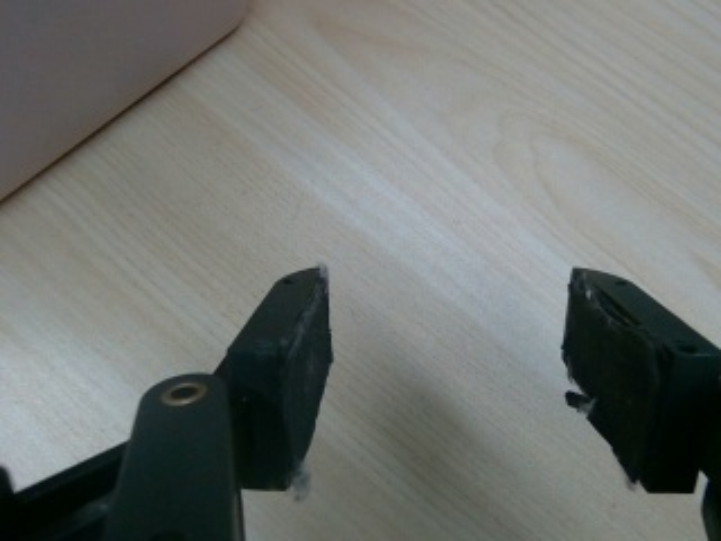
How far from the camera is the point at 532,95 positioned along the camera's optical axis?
0.173 m

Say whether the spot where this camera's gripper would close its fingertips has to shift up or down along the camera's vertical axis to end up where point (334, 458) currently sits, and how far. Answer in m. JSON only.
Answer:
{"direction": "down", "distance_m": 0.042}

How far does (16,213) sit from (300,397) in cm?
11.2

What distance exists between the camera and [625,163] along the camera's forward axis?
0.546 feet

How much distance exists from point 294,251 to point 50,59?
0.242 feet

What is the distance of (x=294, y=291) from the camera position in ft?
0.289

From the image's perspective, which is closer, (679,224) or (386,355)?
(386,355)

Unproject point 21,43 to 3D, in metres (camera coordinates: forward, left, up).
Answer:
(0.115, 0.075, 0.050)

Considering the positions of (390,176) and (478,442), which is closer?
(478,442)

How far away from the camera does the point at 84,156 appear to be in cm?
15.0

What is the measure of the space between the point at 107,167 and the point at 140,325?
0.162 feet

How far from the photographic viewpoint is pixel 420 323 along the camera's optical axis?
5.52 inches

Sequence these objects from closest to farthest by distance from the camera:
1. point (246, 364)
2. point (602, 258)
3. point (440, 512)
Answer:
point (246, 364) → point (440, 512) → point (602, 258)

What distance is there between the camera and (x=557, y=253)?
0.152 metres

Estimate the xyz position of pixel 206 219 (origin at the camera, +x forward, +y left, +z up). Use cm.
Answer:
(14.6, 4.4, 1.5)

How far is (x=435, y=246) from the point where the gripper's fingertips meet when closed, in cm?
4.1

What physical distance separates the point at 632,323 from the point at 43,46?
5.44 inches

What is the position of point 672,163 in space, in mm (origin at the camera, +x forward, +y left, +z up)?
(168, -114, 39)

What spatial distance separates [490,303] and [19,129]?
13.2 centimetres

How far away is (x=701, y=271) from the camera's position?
0.154 meters

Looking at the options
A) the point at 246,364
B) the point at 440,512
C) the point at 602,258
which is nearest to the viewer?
the point at 246,364

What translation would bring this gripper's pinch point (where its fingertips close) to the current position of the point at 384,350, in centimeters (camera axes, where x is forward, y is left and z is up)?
(2.6, 1.2, -1.6)

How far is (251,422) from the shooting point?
2.78 inches

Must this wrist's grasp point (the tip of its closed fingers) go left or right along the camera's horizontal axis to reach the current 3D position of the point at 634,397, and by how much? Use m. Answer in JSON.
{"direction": "right", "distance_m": 0.022}

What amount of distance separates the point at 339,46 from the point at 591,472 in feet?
0.517

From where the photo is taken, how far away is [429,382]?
13.5cm
